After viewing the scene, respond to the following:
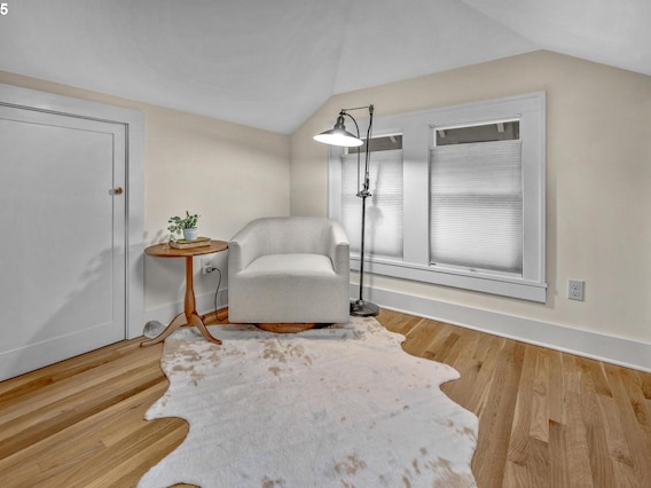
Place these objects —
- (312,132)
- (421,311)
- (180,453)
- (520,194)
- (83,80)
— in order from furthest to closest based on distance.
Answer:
(312,132) > (421,311) > (520,194) > (83,80) > (180,453)

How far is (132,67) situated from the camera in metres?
2.10

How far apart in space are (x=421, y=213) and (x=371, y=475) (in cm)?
209

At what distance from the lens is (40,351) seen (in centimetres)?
201

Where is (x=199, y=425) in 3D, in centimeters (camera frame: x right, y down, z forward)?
(-55, 79, 144)

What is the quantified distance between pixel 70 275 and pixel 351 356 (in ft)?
6.14

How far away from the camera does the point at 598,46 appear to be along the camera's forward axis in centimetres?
184

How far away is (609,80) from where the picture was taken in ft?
6.74

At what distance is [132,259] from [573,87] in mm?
3220

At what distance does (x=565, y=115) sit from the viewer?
2202 millimetres

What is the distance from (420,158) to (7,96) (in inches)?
107

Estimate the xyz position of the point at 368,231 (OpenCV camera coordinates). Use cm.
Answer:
(42, -12, 324)

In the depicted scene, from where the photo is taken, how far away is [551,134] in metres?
2.25

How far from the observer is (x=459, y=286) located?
8.82 feet

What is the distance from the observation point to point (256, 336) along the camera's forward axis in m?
2.41

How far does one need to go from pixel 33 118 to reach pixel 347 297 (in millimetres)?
2221

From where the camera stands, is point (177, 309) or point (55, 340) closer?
point (55, 340)

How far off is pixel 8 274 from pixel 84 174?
0.71m

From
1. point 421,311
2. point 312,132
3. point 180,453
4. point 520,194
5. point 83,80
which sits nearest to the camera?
point 180,453

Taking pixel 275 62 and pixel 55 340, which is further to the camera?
pixel 275 62

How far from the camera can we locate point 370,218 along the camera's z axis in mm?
3212

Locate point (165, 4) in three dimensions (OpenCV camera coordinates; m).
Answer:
(-0.87, -1.31, 1.80)

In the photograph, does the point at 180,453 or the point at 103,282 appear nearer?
the point at 180,453
